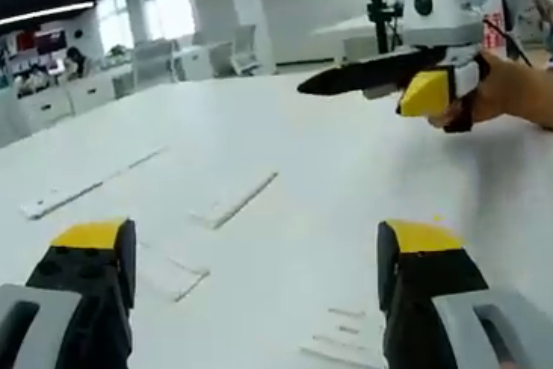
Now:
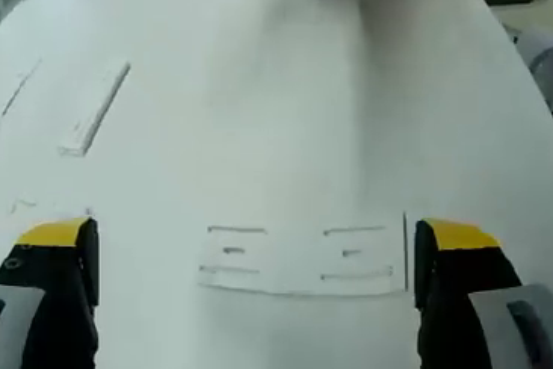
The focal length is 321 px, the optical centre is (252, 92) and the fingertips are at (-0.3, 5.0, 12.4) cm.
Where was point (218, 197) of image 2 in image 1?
[343, 289]
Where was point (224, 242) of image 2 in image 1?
[340, 322]
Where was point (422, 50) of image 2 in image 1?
[527, 209]
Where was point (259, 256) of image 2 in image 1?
[369, 338]
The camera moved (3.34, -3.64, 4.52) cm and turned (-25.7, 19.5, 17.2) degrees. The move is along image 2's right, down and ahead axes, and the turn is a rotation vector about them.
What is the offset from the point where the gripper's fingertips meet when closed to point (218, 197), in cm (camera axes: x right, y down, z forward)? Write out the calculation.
In image 1: (343, 289)
Lens distortion: too large to triangulate
Depth by eye ≈ 18.5 cm
Right of the camera ≈ -2.0 cm
Down from the camera ≈ 6.3 cm
Offset = (right, down, depth) - fingertips = (-2.0, 6.3, 18.5) - (-0.3, 5.0, 12.4) = (-1.7, 1.3, 6.1) cm
Would closing now pinch that exact spot? no
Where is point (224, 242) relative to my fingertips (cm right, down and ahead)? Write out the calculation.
In image 1: (340, 322)
Lens distortion: too large to triangulate
Depth by eye ≈ 16.3 cm
Right of the camera ≈ -1.5 cm
Down from the camera ≈ 8.3 cm
Offset = (right, down, depth) - fingertips = (-1.5, 8.3, 16.3) - (-0.3, 5.0, 12.4) = (-1.2, 3.3, 3.9) cm
Would closing now pinch that exact spot? no
